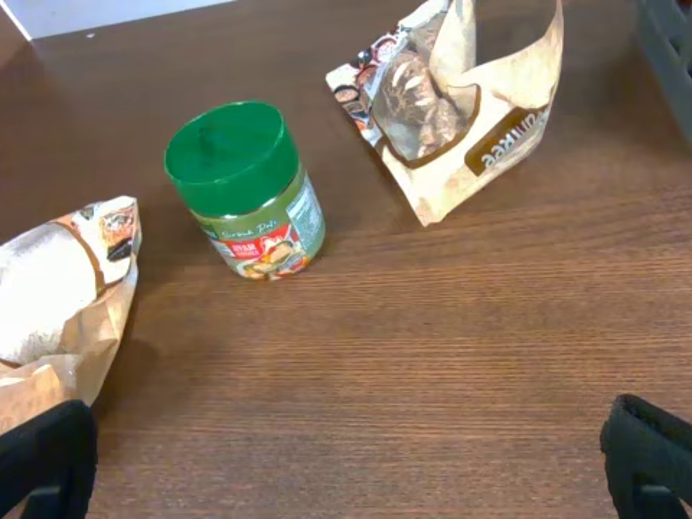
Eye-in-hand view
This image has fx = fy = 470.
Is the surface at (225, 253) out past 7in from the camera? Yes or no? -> yes
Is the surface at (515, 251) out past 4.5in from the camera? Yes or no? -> yes
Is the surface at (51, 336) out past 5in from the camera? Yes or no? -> yes
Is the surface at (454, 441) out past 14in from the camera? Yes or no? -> no
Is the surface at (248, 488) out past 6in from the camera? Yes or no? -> yes
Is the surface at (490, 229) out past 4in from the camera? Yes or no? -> yes
